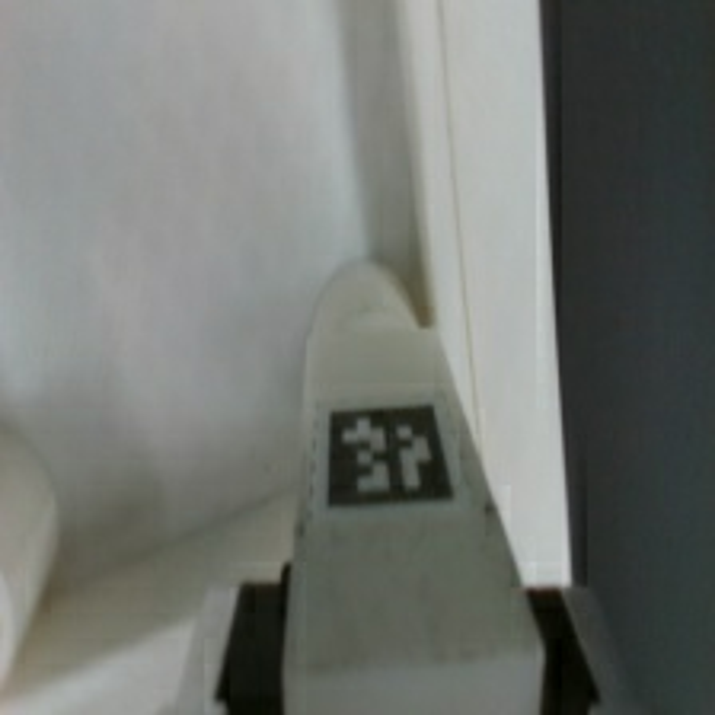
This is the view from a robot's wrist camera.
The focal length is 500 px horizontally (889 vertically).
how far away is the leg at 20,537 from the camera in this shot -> 13.8 cm.
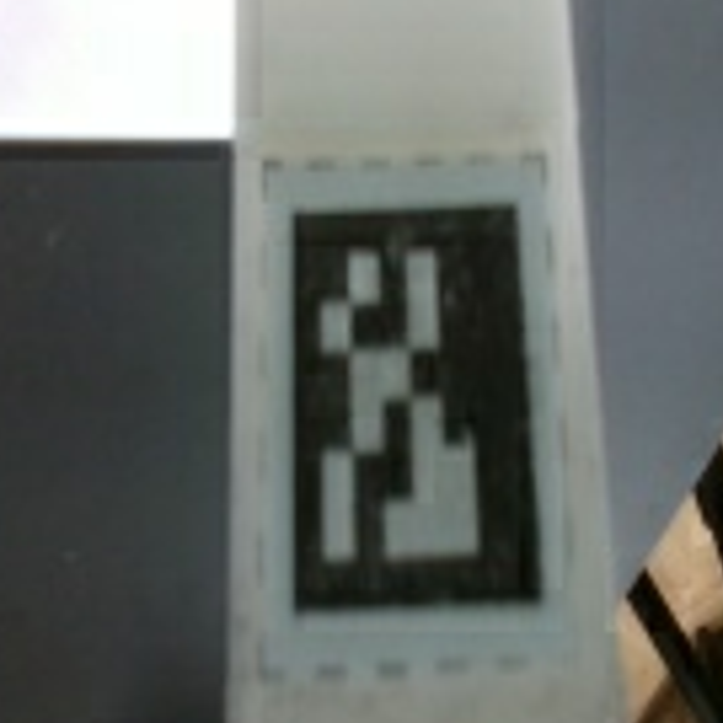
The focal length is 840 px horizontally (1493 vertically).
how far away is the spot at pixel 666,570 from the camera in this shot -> 194.4 cm.
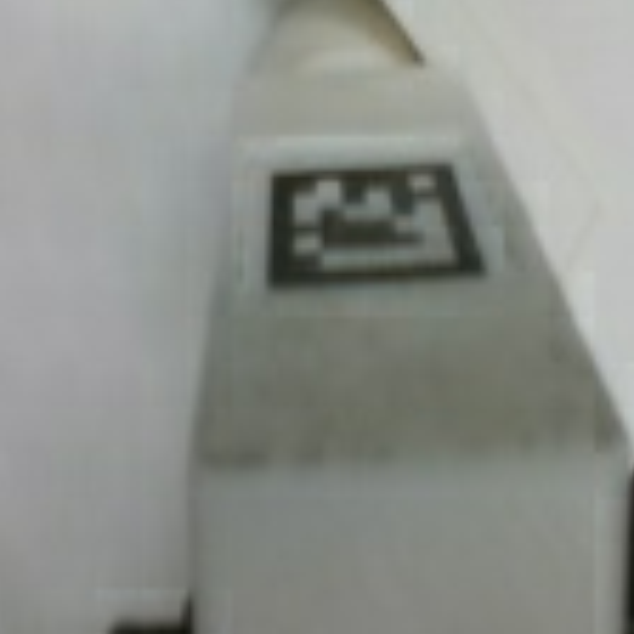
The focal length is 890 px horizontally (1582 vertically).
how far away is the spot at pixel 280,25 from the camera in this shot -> 14.2 cm.
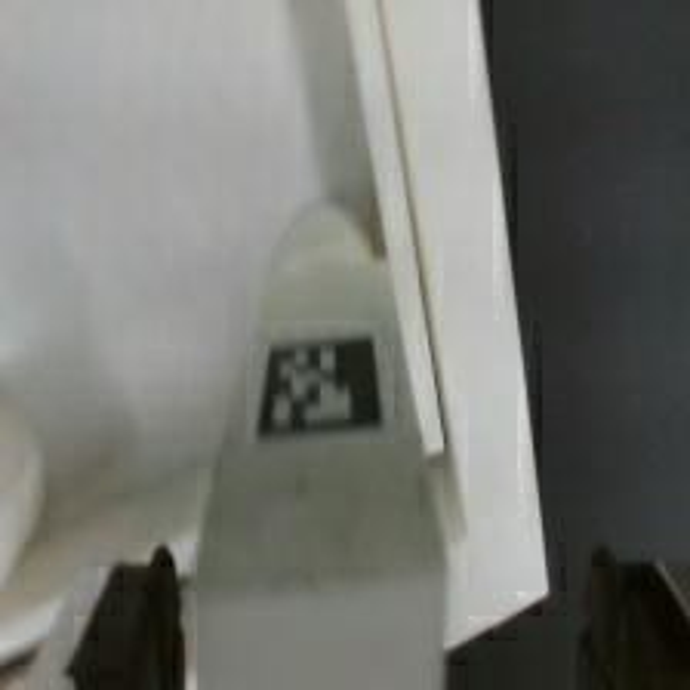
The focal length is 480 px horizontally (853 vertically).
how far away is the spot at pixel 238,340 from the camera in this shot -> 14.9 cm.
